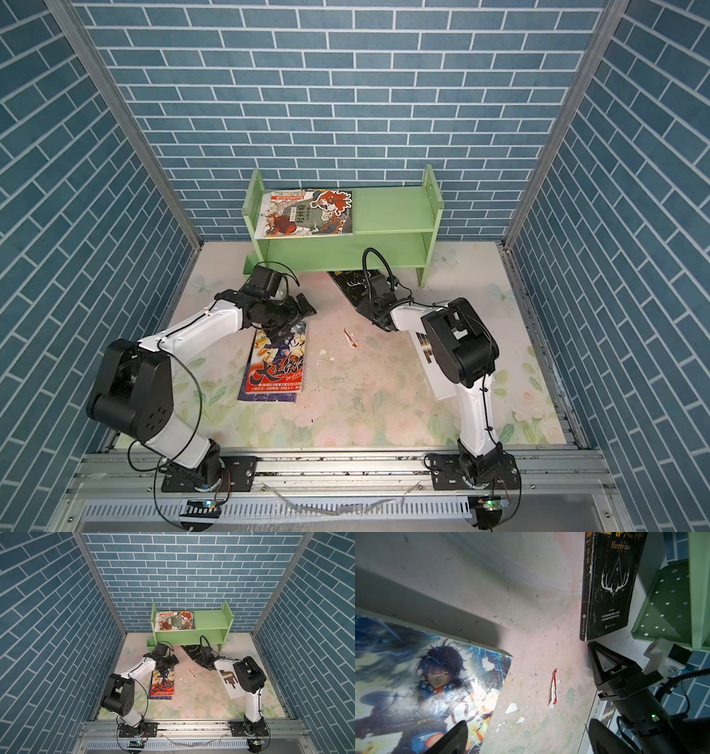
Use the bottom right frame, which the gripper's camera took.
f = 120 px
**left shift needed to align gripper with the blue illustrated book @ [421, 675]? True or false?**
true

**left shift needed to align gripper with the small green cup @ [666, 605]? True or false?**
false

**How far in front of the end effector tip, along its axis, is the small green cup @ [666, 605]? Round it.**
Something like 27 cm.

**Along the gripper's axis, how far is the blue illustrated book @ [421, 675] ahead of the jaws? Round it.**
Approximately 2 cm.

